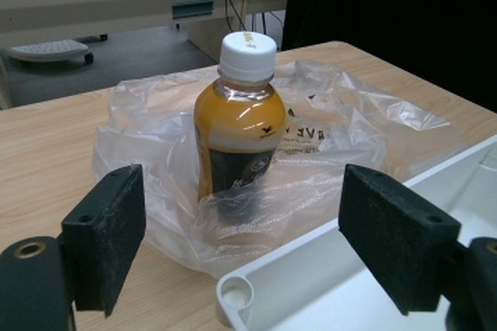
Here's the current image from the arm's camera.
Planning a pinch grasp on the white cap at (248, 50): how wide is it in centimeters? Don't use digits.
three centimetres

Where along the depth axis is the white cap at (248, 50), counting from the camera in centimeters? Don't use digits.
fifteen centimetres

